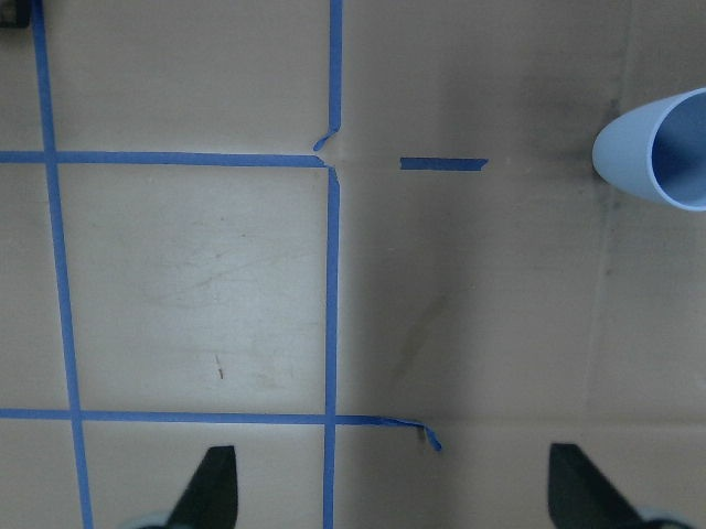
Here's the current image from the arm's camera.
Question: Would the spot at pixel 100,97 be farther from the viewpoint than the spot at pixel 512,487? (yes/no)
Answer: no

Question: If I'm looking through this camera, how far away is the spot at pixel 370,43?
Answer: 41.3 centimetres

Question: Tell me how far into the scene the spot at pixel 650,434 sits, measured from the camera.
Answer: 48.7 centimetres

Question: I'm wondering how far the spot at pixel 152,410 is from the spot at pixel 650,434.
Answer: 47.4 centimetres

